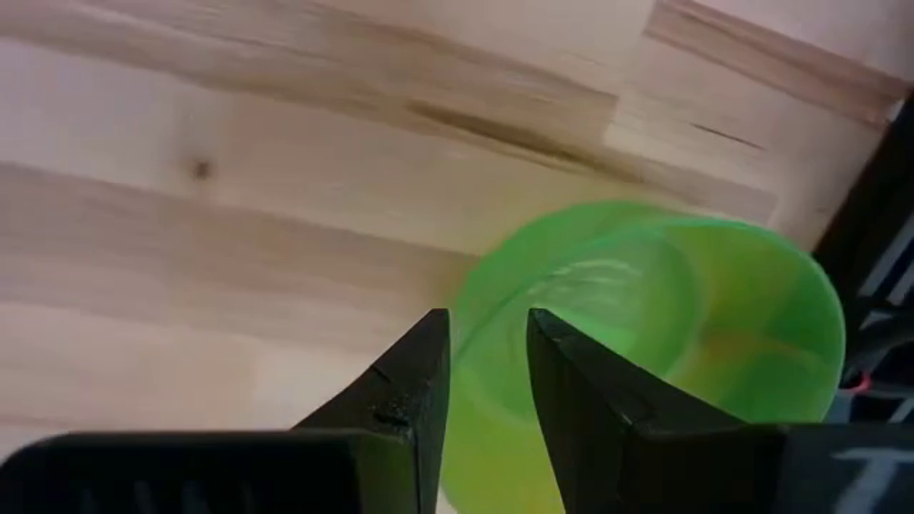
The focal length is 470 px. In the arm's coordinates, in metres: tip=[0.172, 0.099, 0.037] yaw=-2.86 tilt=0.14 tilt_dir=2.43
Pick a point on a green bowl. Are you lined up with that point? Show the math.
Green bowl: at (671, 329)
Where the gripper would land: (472, 242)
Error right in the picture ≈ 0.067 m
Error up in the picture ≈ -0.027 m
Picture right, in the arm's axes = (cos(yaw), sin(yaw)) = (cos(-2.86), sin(-2.86)) = (-0.961, -0.278)
Picture up, in the arm's axes = (-sin(yaw), cos(yaw)) = (0.278, -0.961)
Move = error right × picture right + error up × picture up = 0.067 × (-0.961, -0.278) + (-0.027) × (0.278, -0.961) = (-0.072, 0.007) m
Goal = tip + move = (0.172, 0.099) + (-0.072, 0.007) = (0.100, 0.106) m
Distance to move = √((-0.072)² + 0.007²) = 0.072 m
Lined up (within 0.02 m)? 0.072 ≥ 0.02, so no
